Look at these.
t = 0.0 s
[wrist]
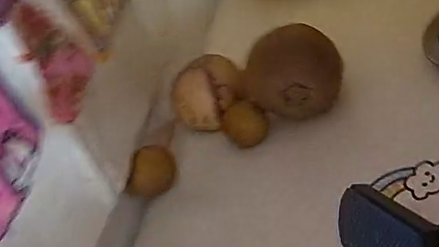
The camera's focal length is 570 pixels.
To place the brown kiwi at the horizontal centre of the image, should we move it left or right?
left

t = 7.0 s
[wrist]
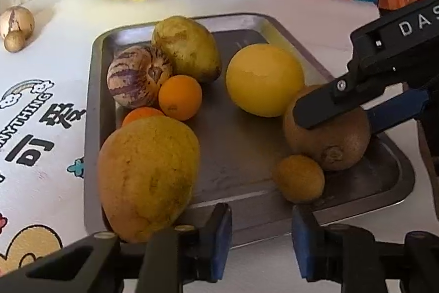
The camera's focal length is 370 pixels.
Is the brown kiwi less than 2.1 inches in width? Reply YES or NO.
YES

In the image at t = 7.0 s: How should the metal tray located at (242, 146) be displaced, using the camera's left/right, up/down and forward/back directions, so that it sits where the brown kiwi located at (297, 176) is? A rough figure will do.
right by 1 inch, down by 1 inch, back by 2 inches

